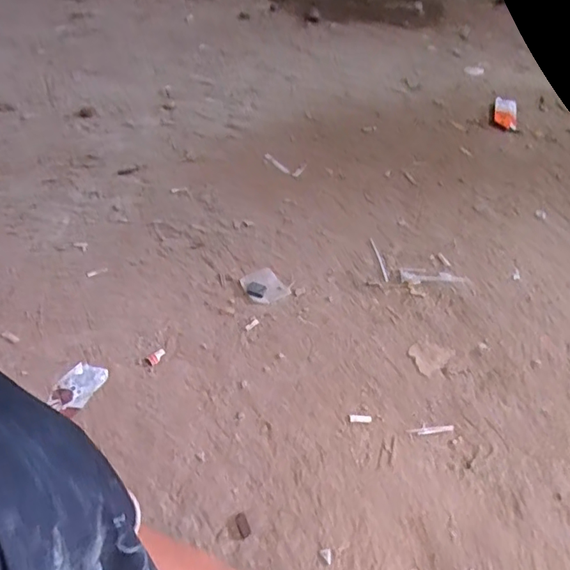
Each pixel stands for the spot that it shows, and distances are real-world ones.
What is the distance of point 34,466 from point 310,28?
5.060ft

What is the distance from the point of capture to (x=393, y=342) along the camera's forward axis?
0.759 meters

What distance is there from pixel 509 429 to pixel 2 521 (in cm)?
65.6

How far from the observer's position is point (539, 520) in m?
0.596

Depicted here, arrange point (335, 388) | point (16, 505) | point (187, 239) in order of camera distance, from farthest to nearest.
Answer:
point (187, 239) > point (335, 388) > point (16, 505)

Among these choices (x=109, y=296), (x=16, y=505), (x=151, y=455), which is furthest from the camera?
(x=109, y=296)

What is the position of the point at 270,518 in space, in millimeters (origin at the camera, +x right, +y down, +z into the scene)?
(-17, 272, 590)

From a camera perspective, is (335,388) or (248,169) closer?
(335,388)

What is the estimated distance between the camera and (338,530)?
0.578 meters

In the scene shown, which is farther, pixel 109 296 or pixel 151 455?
pixel 109 296

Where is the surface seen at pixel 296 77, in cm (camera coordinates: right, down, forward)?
(3.0, -52.7, 128.4)

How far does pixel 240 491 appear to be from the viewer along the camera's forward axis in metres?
0.610

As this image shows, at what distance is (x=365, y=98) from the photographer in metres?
1.271

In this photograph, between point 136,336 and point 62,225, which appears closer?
point 136,336

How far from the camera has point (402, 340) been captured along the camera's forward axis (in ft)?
2.498

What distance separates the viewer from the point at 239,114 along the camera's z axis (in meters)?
1.156

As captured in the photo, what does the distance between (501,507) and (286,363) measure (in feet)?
1.073

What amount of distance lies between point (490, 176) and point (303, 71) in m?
0.571

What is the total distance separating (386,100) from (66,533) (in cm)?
124.9

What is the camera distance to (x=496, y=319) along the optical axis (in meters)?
0.792

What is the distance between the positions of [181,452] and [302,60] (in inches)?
42.68

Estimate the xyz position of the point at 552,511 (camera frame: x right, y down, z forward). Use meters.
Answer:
(0.319, 0.270, 0.604)

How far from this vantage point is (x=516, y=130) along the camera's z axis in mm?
1138
